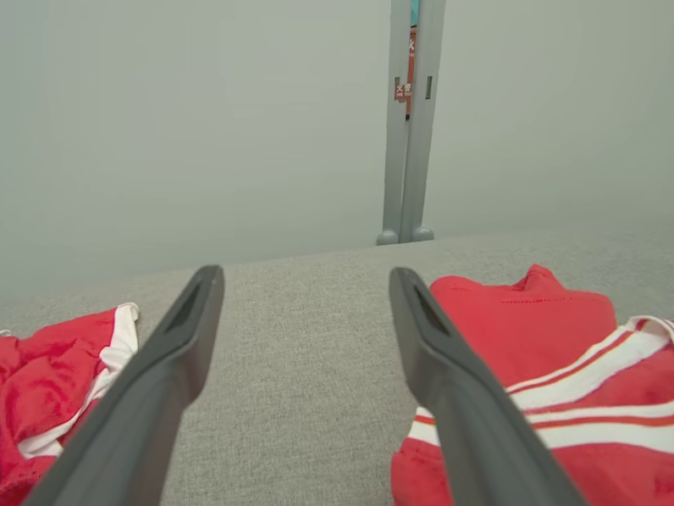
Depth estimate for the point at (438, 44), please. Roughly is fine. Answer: 0.64 m, roughly.
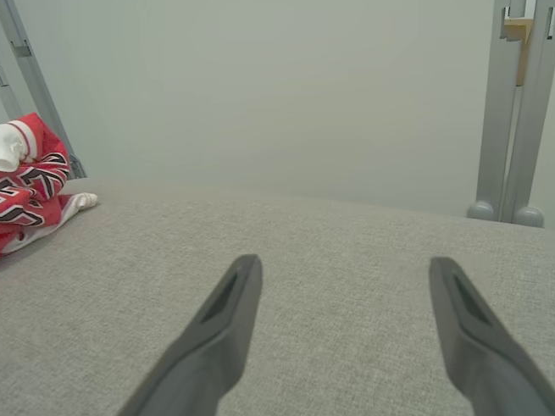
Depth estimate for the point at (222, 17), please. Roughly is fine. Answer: 0.70 m, roughly.
